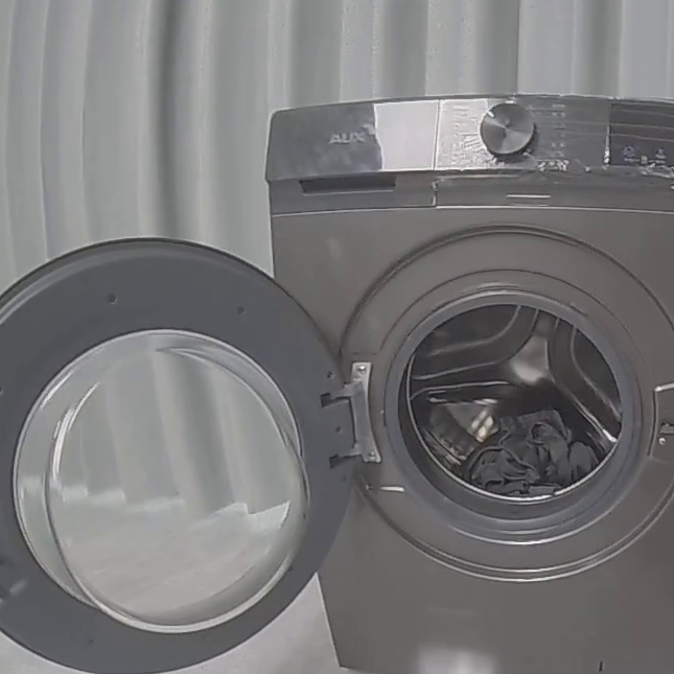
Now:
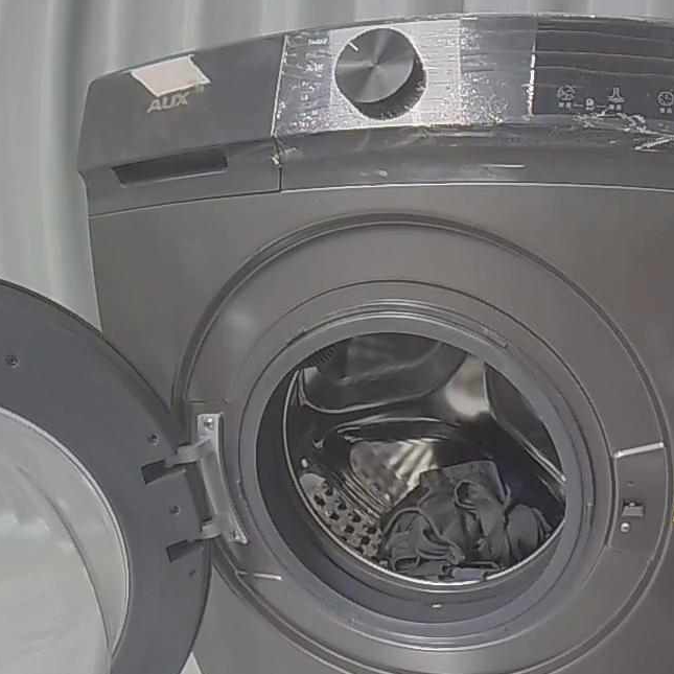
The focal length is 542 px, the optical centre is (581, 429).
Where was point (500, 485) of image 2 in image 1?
[562, 426]
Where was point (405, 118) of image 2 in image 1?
[526, 164]
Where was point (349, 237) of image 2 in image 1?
[481, 240]
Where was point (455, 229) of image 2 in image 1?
[555, 237]
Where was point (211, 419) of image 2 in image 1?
[364, 366]
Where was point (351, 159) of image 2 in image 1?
[486, 188]
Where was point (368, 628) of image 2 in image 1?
[466, 528]
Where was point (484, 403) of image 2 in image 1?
[543, 371]
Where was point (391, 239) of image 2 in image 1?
[511, 242]
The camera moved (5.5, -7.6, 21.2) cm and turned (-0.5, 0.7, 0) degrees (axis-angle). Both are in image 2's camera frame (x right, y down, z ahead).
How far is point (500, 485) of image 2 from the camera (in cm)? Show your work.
Same point in image 1: (562, 426)
Lens distortion: small
Corrected for the turn = (562, 426) rotated by (0.5, -0.7, 0) degrees = (555, 421)
Shift in y = 421 - 485 = -64 px
Pixels from centre = 421 - 429 = -8 px
Depth = (focal length * move down - pixels from centre * move ahead) / shift = (542 * (-7.6) - (-8) * 21.2) / (-64) = (-4119.2 - (-169.6)) / (-64) = -3949.6 / (-64) = 61.7 cm
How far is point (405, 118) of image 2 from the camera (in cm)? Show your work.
Same point in image 1: (526, 164)
Lens distortion: too large to triangulate
Depth by eye ≈ 33.5 cm
